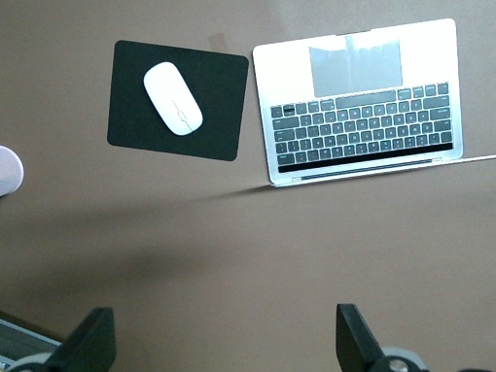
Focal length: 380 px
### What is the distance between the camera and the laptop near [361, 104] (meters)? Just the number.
0.571

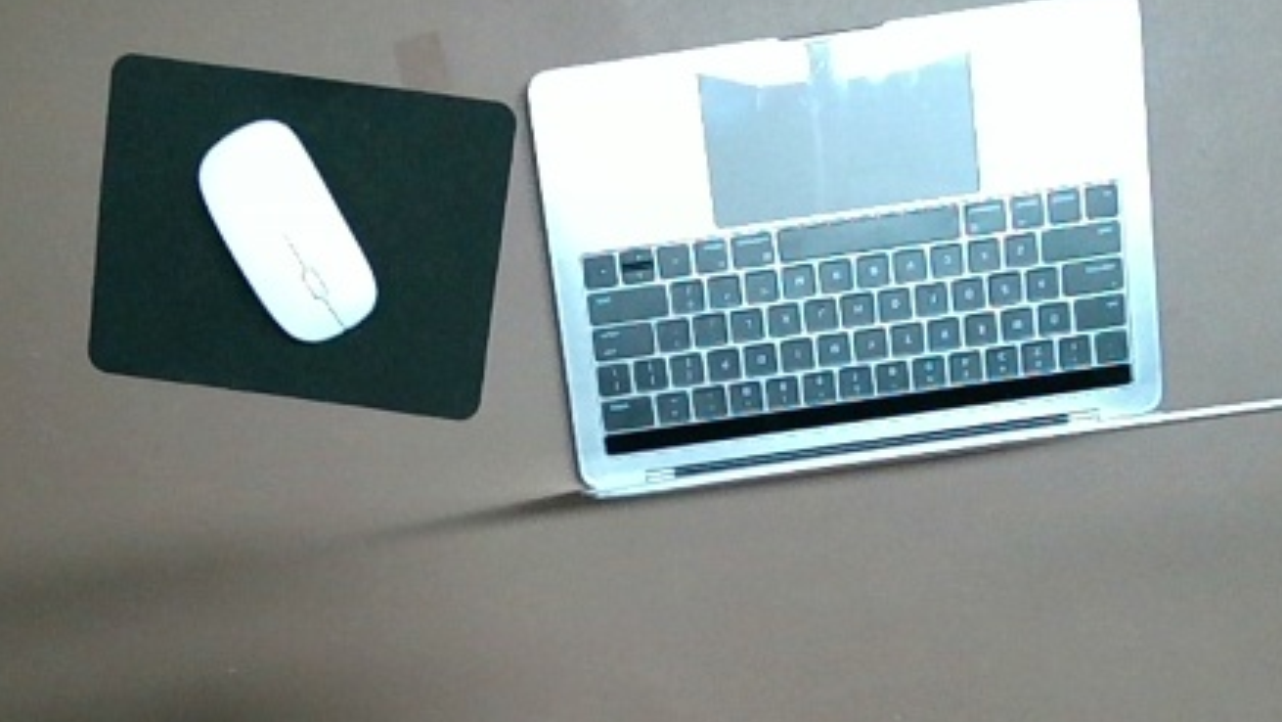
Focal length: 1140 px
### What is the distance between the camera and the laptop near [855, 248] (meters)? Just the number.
0.571

